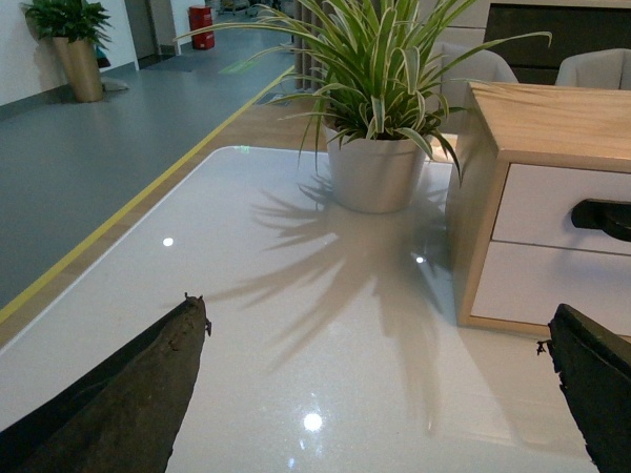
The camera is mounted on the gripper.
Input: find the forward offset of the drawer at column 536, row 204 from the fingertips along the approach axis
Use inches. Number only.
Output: 10.0
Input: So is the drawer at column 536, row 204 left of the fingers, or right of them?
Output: right
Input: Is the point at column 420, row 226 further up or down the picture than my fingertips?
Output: up
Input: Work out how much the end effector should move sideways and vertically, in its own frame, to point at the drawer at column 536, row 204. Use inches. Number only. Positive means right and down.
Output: 6.7, 3.9
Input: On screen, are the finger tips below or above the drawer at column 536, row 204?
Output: below
